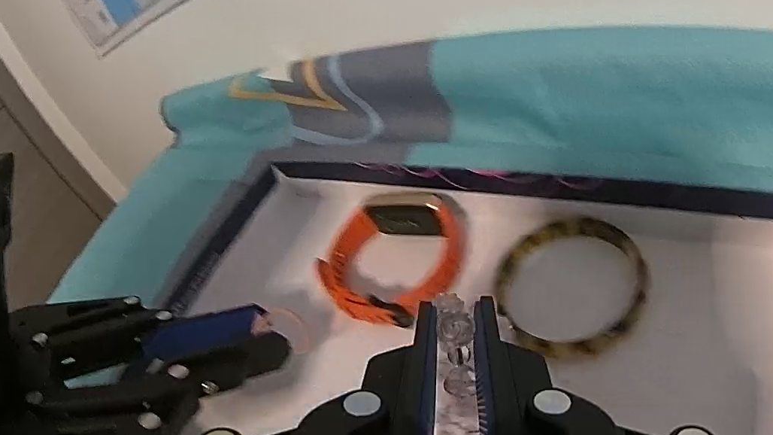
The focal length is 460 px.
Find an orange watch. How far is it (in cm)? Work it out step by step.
Position in the image: (388, 212)
Opposite edges: (350, 316), (441, 198)
Apparent span = sqrt((441 - 350)^2 + (316 - 198)^2) = 149 px
Real span: about 6.6 cm
Depth = focal length * real span / apparent span = 460 * 6.6 / 149 = 20.4 cm
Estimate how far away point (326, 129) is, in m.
0.37
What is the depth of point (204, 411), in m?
0.20
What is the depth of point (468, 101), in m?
0.28
